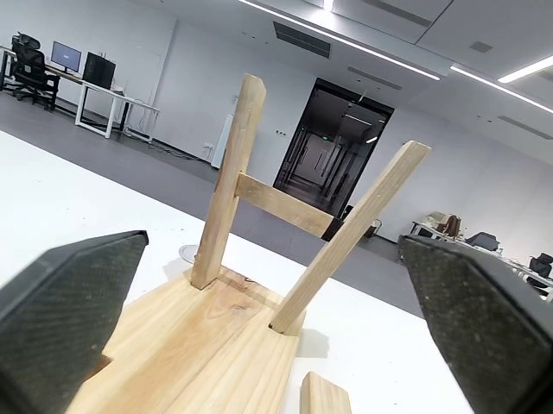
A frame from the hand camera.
The distance between the lens and the surface at (135,361) is 17 centimetres.
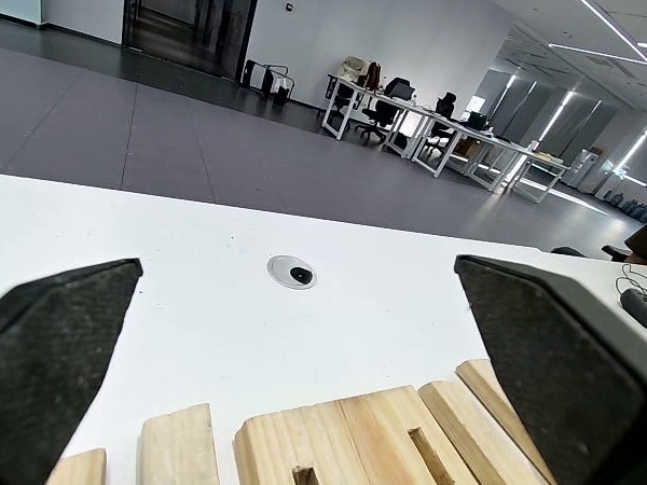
The distance between the lens and the board at (346,451) is 19 centimetres.
